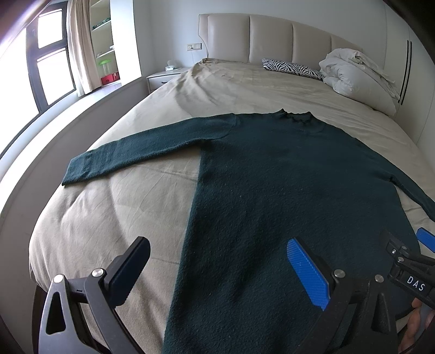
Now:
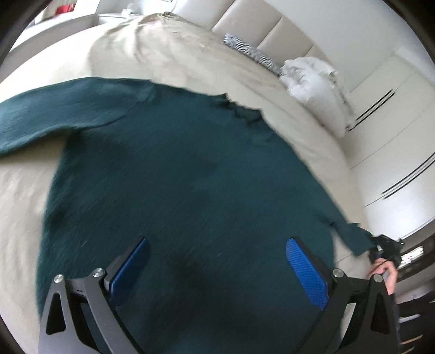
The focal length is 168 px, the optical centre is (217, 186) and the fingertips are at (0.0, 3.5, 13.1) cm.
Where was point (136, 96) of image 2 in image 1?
[229, 123]
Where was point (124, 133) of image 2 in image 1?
[232, 141]
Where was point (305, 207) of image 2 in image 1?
[362, 169]
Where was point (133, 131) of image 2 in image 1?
[237, 139]
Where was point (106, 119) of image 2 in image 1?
[219, 136]
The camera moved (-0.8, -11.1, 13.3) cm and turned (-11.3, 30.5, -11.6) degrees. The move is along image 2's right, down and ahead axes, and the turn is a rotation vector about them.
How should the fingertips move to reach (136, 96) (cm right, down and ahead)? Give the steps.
Match in image 1: (229, 123)
Lens distortion: too large to triangulate
Depth: about 20.5 cm
Right of the camera: about -12.3 cm
Down from the camera: about -13.6 cm
From the fingertips = (right, down, depth) - fingertips = (-12.3, -13.6, 20.5) - (0.0, 3.5, 13.1) = (-12.3, -17.1, 7.4) cm
Between the fingers? no
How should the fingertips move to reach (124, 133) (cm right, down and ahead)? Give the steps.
Match in image 1: (232, 141)
Lens distortion: too large to triangulate
Depth: about 17.1 cm
Right of the camera: about -11.1 cm
Down from the camera: about -6.4 cm
From the fingertips = (right, down, depth) - fingertips = (-11.1, -6.4, 17.1) - (0.0, 3.5, 13.1) = (-11.1, -9.9, 4.0) cm
Between the fingers? no
